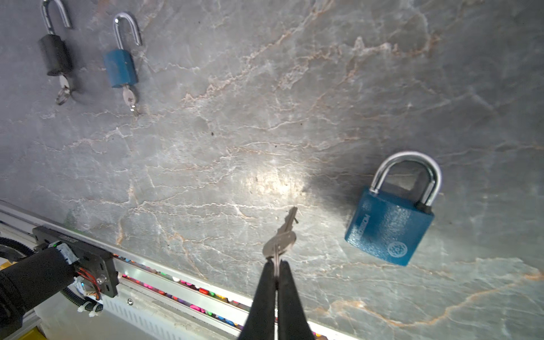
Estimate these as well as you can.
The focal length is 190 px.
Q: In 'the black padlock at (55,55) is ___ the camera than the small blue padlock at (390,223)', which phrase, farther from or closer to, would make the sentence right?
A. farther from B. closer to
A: A.
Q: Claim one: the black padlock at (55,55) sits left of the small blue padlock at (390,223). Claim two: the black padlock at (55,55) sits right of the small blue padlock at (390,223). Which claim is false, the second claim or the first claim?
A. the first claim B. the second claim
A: B.
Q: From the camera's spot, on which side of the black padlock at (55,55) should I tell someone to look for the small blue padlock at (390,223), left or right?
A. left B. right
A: B.
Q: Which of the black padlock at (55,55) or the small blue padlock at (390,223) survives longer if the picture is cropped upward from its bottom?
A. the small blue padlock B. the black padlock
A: B.
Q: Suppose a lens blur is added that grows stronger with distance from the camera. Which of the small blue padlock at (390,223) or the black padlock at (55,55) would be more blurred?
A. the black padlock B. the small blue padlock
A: A.
